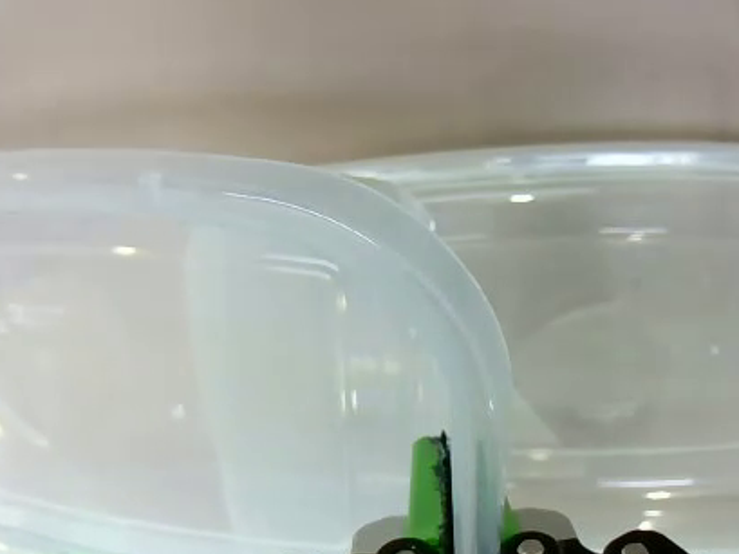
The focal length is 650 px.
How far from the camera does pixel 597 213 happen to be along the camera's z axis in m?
0.29

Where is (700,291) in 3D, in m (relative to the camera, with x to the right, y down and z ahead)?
(0.159, 0.005, 0.290)

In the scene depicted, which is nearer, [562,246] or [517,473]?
[562,246]

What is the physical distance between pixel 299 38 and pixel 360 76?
0.117 feet

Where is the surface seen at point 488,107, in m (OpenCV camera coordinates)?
(0.053, -0.078, 0.290)

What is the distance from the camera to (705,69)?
10.36 inches

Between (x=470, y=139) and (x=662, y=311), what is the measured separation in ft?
0.41

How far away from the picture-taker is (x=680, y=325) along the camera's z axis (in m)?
0.30

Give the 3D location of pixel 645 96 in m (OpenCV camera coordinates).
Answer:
(0.123, -0.084, 0.273)

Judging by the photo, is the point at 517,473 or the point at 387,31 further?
the point at 517,473

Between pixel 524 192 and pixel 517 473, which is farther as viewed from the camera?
pixel 517 473

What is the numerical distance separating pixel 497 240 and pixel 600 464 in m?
0.13

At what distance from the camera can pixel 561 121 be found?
28.5 centimetres

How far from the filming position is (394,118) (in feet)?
0.99

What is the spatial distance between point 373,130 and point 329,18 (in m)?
0.06

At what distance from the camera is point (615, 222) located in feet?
0.96

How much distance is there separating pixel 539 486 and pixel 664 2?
25.5 centimetres

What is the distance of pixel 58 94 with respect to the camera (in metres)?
0.33

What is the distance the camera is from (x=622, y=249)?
29.4cm

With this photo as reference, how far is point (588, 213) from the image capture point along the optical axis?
0.29m

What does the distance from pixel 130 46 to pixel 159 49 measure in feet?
0.06
